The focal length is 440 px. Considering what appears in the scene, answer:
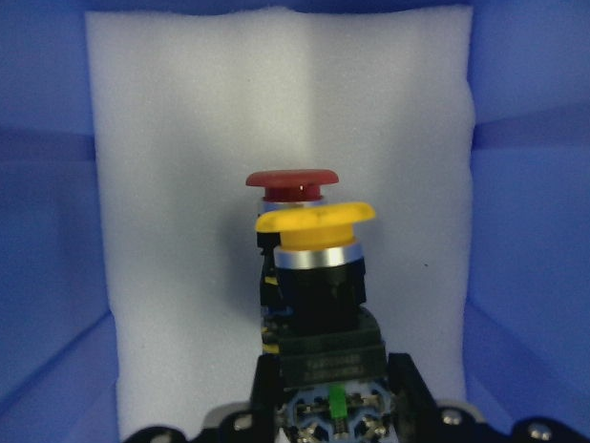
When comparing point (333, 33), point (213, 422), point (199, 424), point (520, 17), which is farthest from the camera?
point (199, 424)

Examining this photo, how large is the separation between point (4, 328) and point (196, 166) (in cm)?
10.2

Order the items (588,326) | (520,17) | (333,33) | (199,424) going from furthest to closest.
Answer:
(199,424) → (333,33) → (520,17) → (588,326)

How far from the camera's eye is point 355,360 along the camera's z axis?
0.14 m

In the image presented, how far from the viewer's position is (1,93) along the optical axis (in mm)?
147

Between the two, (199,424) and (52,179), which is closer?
(52,179)

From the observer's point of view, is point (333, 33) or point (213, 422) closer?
point (213, 422)

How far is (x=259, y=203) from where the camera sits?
0.19 meters

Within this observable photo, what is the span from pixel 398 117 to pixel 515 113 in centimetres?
5.2

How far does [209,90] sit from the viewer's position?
0.21 meters

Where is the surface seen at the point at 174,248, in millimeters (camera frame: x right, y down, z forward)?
(-59, 13, 218)

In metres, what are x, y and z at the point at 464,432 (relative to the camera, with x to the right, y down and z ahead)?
(0.041, 0.051, 0.106)

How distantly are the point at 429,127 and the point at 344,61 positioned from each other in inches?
2.01

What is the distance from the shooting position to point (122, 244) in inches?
8.57

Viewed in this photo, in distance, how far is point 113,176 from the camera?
0.21 meters

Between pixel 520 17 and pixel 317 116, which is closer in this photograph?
pixel 520 17

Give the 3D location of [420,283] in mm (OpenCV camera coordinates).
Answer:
(63, 31, 220)

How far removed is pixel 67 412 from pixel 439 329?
17.3cm

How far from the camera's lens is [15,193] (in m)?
0.15

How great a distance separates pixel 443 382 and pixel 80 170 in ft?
0.67

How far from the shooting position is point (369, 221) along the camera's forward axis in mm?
216

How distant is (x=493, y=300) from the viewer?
198 millimetres

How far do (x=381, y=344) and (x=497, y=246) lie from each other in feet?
0.28
